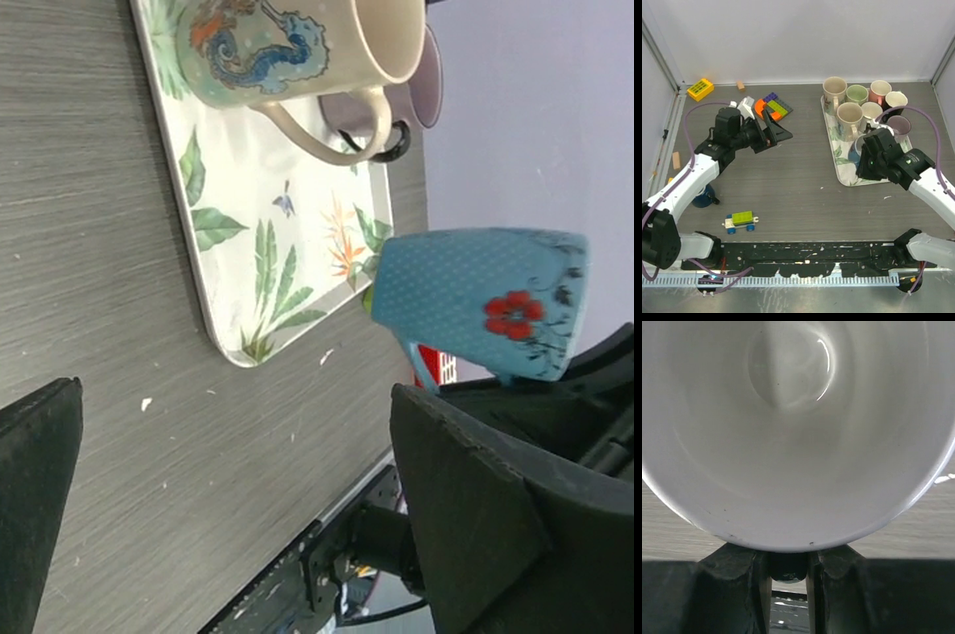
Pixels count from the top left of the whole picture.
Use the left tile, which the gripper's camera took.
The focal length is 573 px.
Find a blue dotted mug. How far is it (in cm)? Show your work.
Position in the image: (483, 301)
Edges: (371, 291), (585, 308)
Size in pixels = √((585 − 371)² + (308 − 291)²) = 215 px
Real size ≈ 10.5 cm
Distance = focal length × real size ÷ size in pixels = 573 × 10.5 ÷ 215 = 28.0 cm
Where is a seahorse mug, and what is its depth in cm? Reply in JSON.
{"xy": [279, 45], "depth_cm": 32.6}
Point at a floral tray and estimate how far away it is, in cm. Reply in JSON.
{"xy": [267, 253], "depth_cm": 47.1}
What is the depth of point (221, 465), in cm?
44.5
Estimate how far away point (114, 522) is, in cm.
36.5
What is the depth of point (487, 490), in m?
0.090
